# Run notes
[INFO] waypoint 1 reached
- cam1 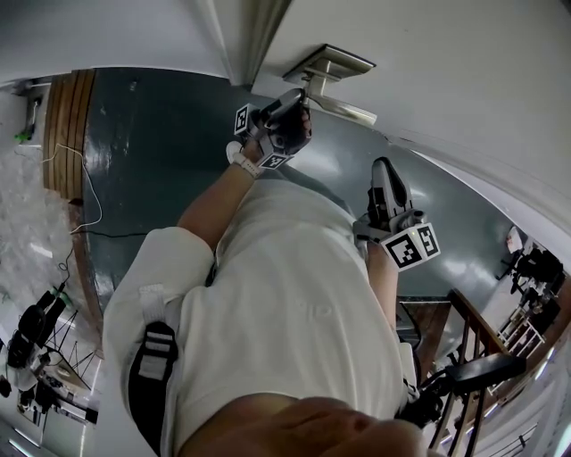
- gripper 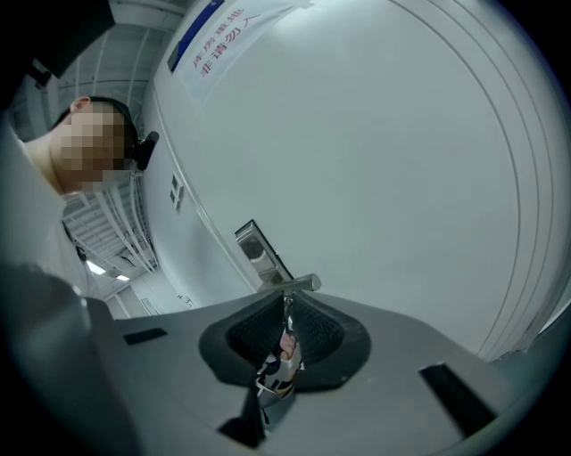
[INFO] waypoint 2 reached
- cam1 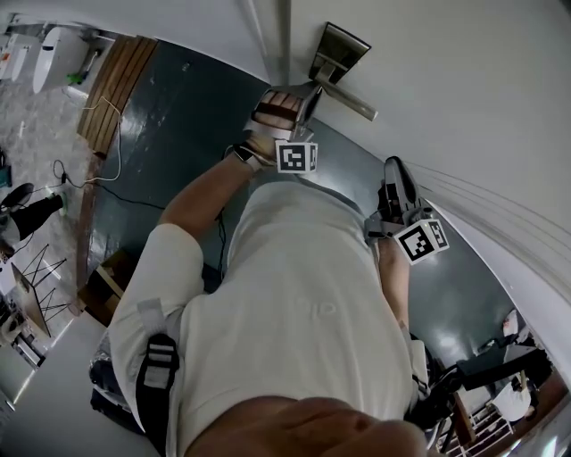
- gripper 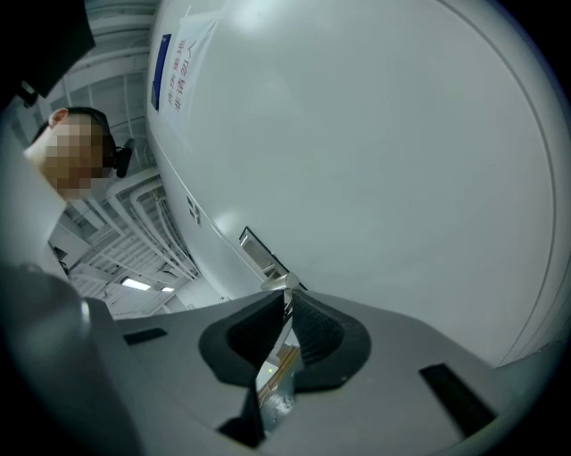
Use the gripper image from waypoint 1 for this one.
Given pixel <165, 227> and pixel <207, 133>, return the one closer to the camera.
pixel <207, 133>

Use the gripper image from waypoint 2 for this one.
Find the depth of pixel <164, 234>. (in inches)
roughly 68.4 inches

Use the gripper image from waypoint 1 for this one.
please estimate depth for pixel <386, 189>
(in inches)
roughly 5.8 inches

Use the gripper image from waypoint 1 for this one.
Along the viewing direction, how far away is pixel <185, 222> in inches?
roughly 21.9 inches

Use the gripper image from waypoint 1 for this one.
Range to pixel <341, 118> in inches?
roughly 5.6 inches

